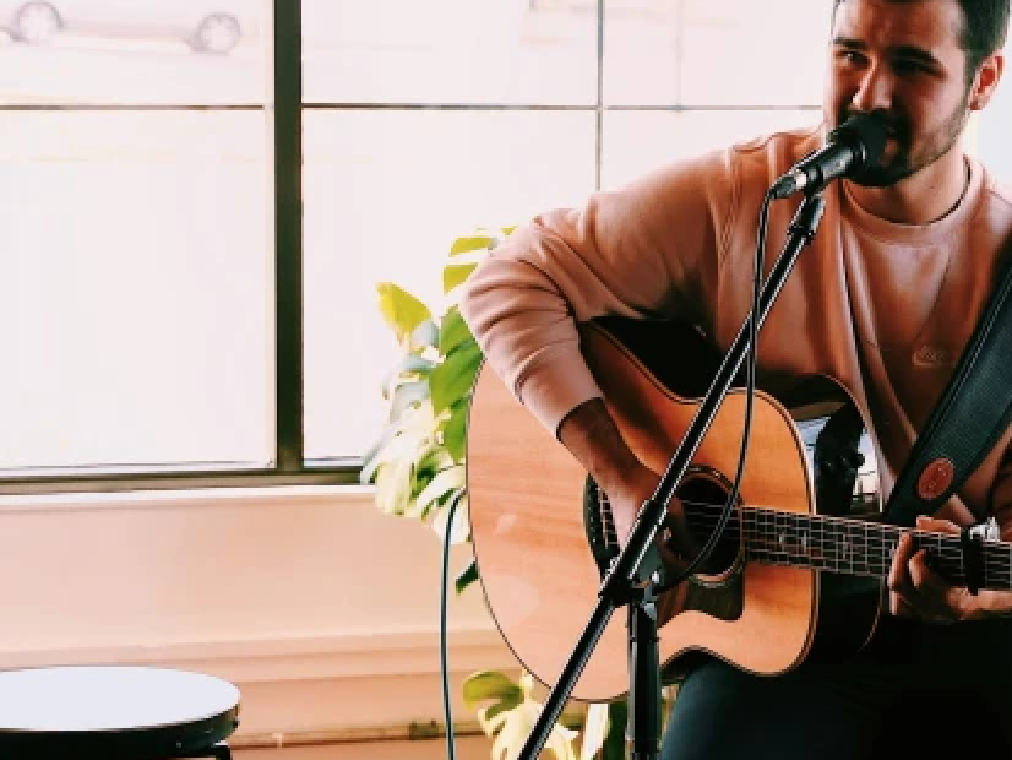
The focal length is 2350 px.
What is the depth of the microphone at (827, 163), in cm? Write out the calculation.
Edge pixels: (772, 200), (888, 117)
Real span parallel to the image plane ≈ 12.3 cm
Apparent span = sqrt((888 - 772)^2 + (200 - 117)^2) = 143 px
Depth = focal length * real span / apparent span = 2350 * 12.3 / 143 = 202.1 cm
